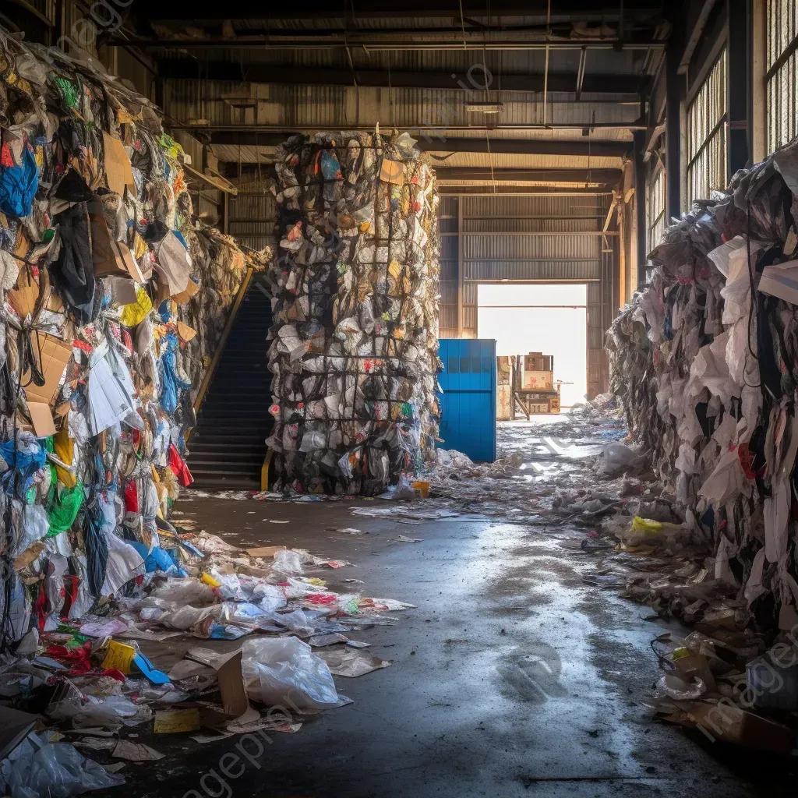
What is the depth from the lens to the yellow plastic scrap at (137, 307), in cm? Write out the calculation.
Edge pixels: (148, 294), (124, 325)
Actual size across the line of sight: about 23.7 cm
Size in the image = sqrt((148 - 124)^2 + (325 - 294)^2) = 39 px
Focal length: about 750 px
Distance from the camera = focal length * actual size / size in the image = 750 * 23.7 / 39 = 455.8 cm
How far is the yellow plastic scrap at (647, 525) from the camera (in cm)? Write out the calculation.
Edge pixels: (631, 523), (663, 527)
Actual size across the line of sight: about 24.2 cm
Size in the image = sqrt((663 - 631)^2 + (527 - 523)^2) = 32 px
Distance from the camera = focal length * actual size / size in the image = 750 * 24.2 / 32 = 567.2 cm
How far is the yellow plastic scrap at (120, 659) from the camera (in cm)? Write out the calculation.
Edge pixels: (113, 639), (105, 670)
Actual size across the line of sight: about 13.7 cm
Size in the image = sqrt((113 - 105)^2 + (670 - 639)^2) = 32 px
Distance from the camera = focal length * actual size / size in the image = 750 * 13.7 / 32 = 321.1 cm
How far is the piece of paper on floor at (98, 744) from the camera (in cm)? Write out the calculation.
Edge pixels: (73, 742), (116, 744)
Actual size across the line of sight: about 14.6 cm
Size in the image = sqrt((116 - 73)^2 + (744 - 742)^2) = 43 px
Distance from the camera = focal length * actual size / size in the image = 750 * 14.6 / 43 = 254.7 cm
